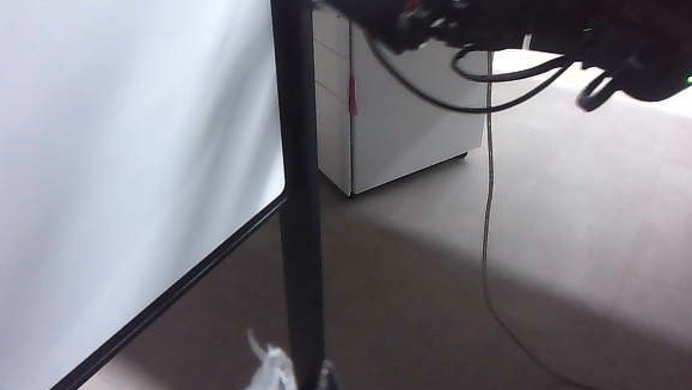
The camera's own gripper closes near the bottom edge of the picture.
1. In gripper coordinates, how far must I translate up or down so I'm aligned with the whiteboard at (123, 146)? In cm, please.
7.5 down
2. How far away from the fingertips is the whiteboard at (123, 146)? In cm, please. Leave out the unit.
28.5
